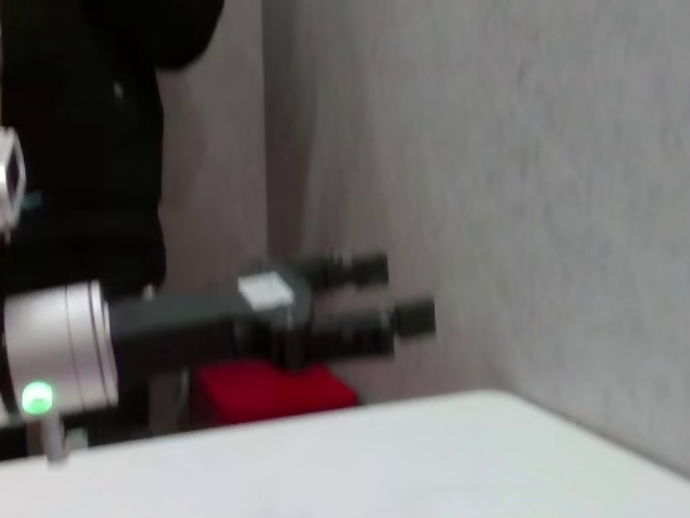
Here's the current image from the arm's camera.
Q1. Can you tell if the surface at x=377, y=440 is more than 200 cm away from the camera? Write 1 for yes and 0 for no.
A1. 0

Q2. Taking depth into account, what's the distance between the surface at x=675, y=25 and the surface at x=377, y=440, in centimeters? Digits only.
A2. 43.7

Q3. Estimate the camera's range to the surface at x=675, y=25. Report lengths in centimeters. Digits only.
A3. 71.4

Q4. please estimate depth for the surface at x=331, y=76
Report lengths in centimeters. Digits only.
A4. 127.5

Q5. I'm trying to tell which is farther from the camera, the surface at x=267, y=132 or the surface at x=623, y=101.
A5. surface at x=267, y=132

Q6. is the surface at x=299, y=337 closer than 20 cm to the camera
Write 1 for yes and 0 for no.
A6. 0

